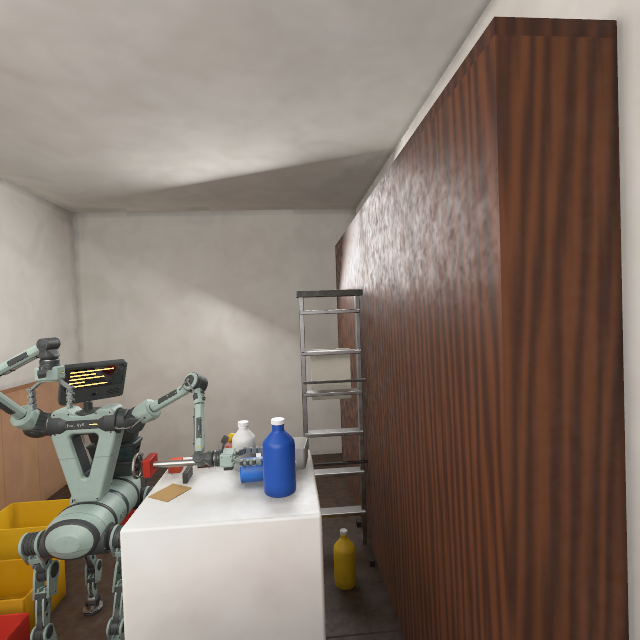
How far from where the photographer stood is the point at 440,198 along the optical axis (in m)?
1.190

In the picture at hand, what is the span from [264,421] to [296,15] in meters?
3.505

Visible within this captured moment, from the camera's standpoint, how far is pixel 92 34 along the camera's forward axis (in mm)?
1497

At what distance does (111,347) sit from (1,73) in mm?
2744

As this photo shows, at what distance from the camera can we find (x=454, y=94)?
1.069 meters

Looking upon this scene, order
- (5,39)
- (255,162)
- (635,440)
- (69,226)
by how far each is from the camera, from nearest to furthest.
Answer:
(635,440)
(5,39)
(255,162)
(69,226)

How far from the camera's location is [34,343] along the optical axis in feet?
10.730

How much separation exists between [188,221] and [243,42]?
2669 mm

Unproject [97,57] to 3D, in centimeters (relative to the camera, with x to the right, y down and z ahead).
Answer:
(-93.3, -110.1, 162.9)

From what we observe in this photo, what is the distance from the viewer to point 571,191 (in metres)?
0.880

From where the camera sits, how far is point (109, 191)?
3.333 metres

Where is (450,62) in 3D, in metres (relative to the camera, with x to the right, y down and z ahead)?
(0.585, -1.154, 1.742)

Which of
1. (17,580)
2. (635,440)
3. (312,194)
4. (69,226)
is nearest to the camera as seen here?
(635,440)

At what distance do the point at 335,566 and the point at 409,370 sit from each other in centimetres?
132.8

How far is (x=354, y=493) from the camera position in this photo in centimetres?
309.0

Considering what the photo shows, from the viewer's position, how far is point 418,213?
4.557 feet

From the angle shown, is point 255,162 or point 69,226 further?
point 69,226

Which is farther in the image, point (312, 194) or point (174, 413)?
point (174, 413)

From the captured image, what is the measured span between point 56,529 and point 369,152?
8.894 ft

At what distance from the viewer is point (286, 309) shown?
13.511 feet

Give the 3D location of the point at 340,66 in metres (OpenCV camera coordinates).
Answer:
(0.092, -1.138, 1.744)

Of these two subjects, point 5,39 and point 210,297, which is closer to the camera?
point 5,39

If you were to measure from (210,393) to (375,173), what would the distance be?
8.811 ft
